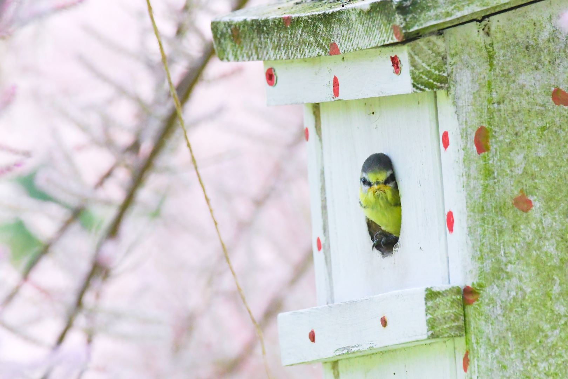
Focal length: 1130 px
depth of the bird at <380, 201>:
24.6 in.
